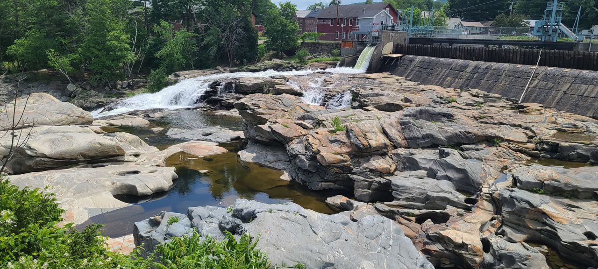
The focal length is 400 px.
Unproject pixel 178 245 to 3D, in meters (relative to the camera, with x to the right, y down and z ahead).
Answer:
(-2.06, 1.90, 6.85)

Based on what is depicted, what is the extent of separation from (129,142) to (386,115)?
42.8 ft

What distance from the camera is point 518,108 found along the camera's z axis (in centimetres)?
2191

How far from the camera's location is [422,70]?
32312mm

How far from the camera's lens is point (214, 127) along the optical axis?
2573cm

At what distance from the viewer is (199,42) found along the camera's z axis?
46969 millimetres

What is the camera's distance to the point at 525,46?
32875 mm

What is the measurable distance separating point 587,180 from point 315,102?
19615 mm

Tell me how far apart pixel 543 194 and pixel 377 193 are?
17.8 ft

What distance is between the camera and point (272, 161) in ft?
63.9

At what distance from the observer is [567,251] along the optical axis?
10.1 m

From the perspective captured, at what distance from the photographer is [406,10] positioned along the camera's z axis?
215 feet

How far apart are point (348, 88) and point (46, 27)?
29902mm

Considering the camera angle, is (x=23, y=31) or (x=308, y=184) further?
(x=23, y=31)

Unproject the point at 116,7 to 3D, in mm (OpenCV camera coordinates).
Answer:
(-19169, -13293, 42031)

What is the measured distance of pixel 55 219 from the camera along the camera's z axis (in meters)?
7.69

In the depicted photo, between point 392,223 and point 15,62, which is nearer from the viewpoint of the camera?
point 392,223

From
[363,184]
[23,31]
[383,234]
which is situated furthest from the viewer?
[23,31]

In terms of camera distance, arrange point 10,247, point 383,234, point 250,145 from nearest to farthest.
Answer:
point 10,247 < point 383,234 < point 250,145

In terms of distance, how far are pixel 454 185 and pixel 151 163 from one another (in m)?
13.1

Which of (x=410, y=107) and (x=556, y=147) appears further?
(x=410, y=107)

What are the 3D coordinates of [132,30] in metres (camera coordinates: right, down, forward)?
(-18.34, -11.53, 44.28)

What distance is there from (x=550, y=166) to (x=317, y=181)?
27.3 feet
